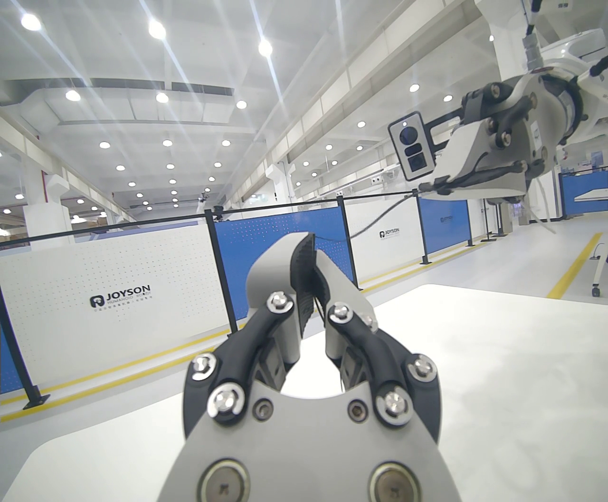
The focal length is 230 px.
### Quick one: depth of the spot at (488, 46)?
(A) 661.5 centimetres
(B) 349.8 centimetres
(B)

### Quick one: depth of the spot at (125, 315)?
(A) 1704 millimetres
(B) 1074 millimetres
(A)

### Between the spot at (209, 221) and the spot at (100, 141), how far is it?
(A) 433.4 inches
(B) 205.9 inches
(B)

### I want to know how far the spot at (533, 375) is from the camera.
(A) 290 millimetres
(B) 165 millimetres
(A)

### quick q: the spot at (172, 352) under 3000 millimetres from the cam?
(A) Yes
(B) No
(A)

